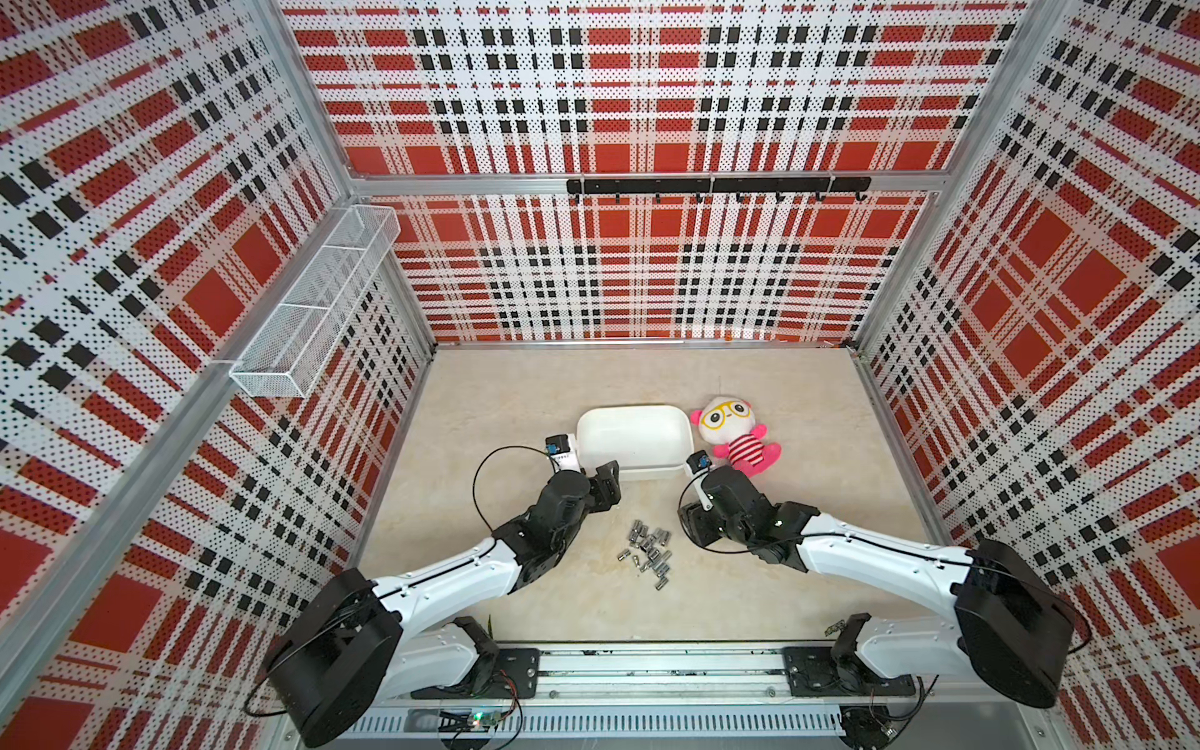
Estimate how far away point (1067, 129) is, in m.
0.694
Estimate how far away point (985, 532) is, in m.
0.860
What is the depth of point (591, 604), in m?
0.828
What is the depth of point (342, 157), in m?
0.865
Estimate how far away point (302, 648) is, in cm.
42.8
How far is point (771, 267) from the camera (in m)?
1.113
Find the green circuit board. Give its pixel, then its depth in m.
(479, 721), 0.700 m
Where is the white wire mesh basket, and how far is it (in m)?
(282, 357), 0.694 m
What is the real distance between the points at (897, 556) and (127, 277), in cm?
91.7
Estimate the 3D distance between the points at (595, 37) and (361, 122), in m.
0.452
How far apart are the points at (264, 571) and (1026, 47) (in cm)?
146.7
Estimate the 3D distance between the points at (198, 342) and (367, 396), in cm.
40.6
